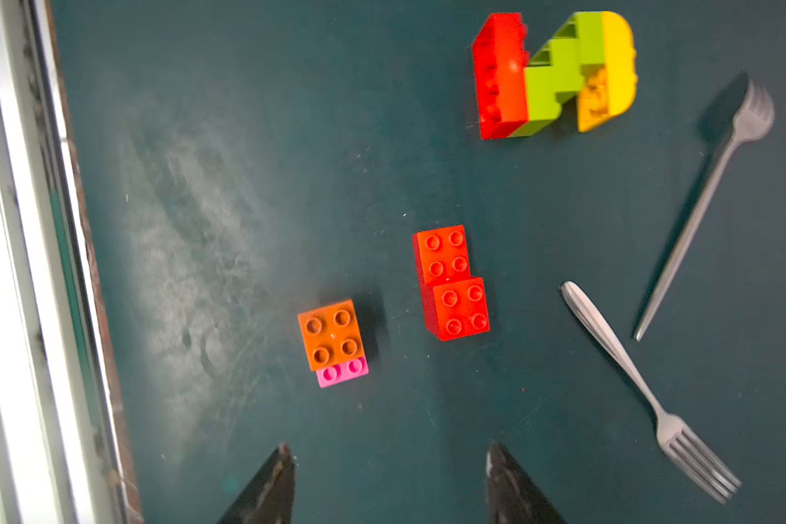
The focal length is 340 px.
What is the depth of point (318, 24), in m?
0.232
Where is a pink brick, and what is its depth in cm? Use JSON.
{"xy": [338, 373], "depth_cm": 21.3}
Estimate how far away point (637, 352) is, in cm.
27.1
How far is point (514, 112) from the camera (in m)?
0.217
